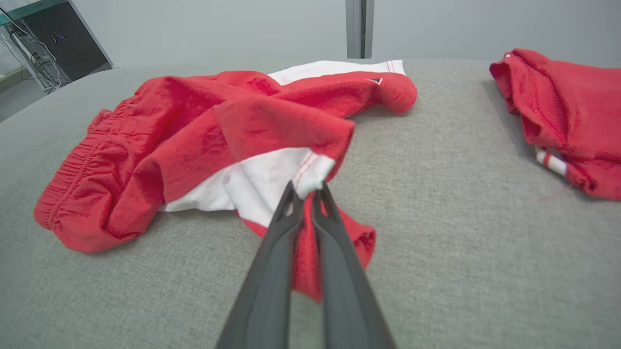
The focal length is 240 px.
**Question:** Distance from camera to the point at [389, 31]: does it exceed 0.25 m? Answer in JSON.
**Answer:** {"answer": true}

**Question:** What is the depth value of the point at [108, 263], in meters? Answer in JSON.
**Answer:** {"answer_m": 0.163}

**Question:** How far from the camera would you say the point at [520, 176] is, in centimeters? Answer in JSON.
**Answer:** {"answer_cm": 16.2}

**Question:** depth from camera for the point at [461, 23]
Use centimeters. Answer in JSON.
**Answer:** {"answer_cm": 50.9}

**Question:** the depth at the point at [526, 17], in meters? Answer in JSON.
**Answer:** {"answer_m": 0.461}

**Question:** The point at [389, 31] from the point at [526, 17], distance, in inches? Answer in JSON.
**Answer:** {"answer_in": 10.8}

